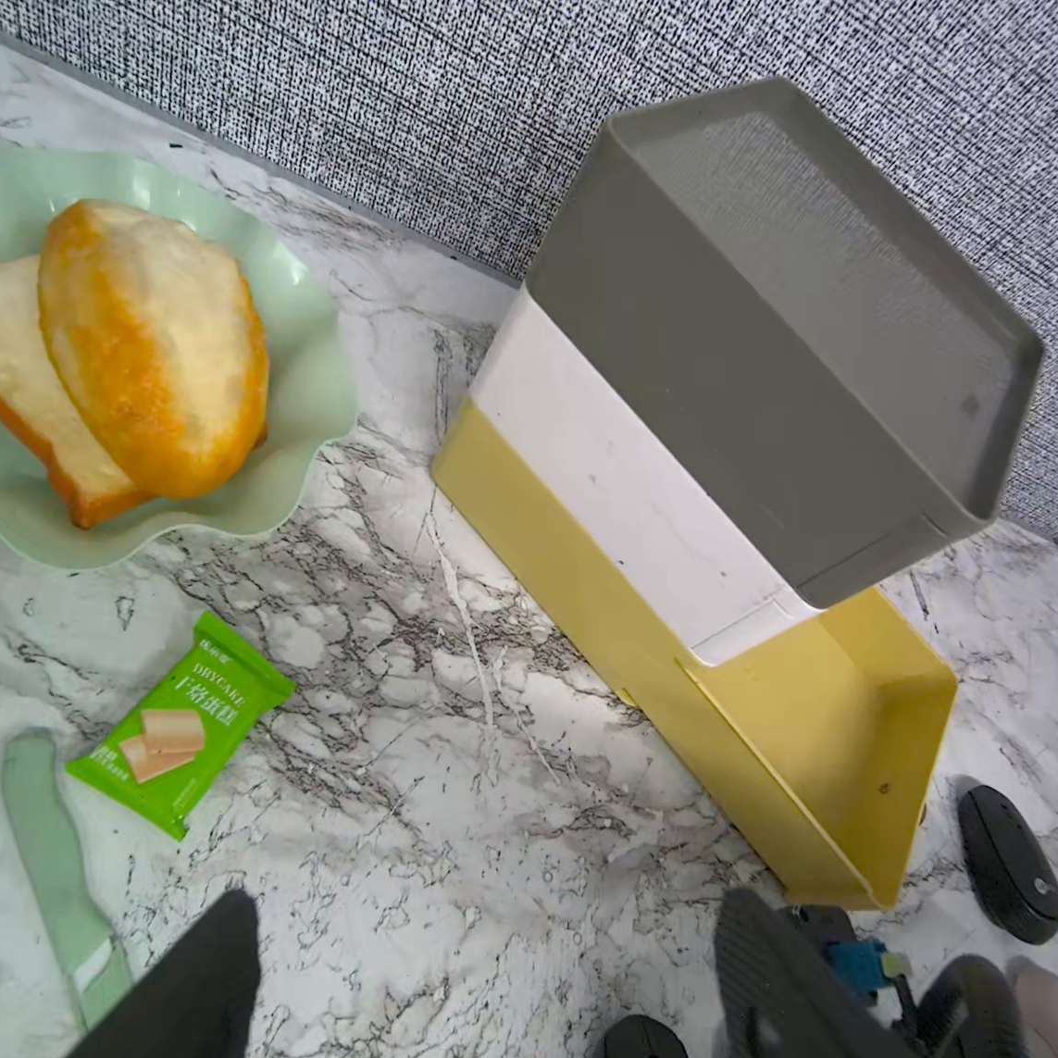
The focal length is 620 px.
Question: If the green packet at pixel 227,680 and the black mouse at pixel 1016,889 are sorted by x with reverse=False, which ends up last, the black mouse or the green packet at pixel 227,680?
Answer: the black mouse

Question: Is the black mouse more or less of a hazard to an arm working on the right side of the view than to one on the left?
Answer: more

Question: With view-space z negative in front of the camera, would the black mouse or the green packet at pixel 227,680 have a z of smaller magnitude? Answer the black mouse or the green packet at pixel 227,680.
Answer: the green packet

